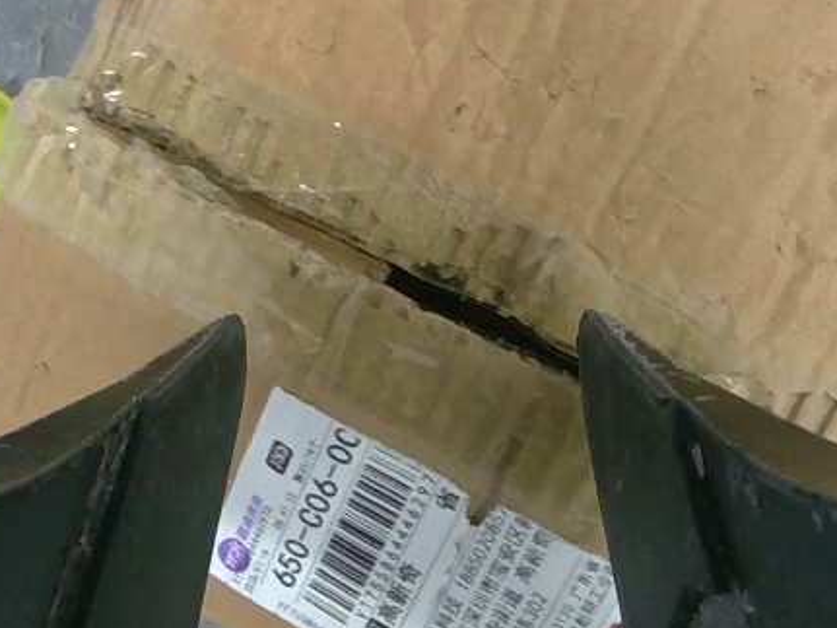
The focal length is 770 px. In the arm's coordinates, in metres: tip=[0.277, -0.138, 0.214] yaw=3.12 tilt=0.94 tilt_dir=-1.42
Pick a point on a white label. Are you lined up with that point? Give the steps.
White label: pixel (344, 537)
Going straight down, the gripper lands at: (422, 326)
Gap right in the picture ≈ -0.018 m
Gap up in the picture ≈ -0.046 m
Picture right, in the arm's axes = (cos(yaw), sin(yaw)) = (cos(3.12), sin(3.12)) = (-1.000, 0.022)
Picture up, in the arm's axes = (-sin(yaw), cos(yaw)) = (-0.022, -1.000)
Move = gap right · picture right + gap up · picture up = -0.018 · (-1.000, 0.022) + (-0.046) · (-0.022, -1.000) = (0.019, 0.046) m
Goal = tip + move = (0.277, -0.138) + (0.019, 0.046) = (0.296, -0.092) m
Distance to move = √(0.019² + 0.046²) = 0.050 m
Lined up (within 0.02 m)? 0.050 ≥ 0.02, so no
